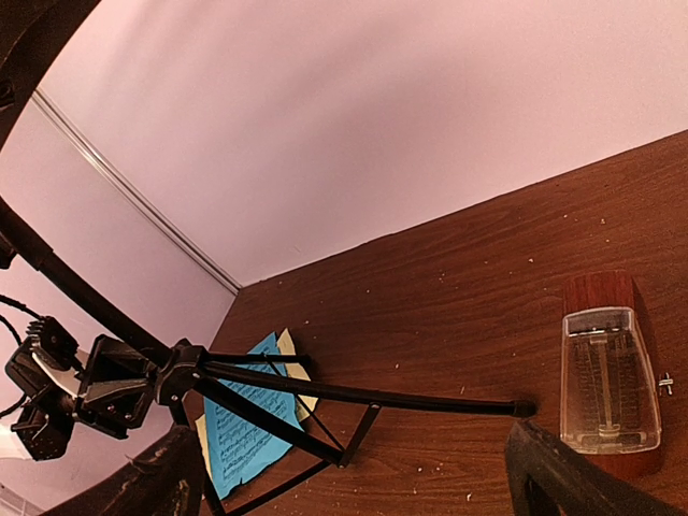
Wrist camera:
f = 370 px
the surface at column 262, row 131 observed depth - 62.5 cm
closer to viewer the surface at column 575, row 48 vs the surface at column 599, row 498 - the surface at column 599, row 498
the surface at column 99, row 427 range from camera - 21.1 cm
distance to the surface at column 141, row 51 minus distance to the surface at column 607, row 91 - 17.0 cm
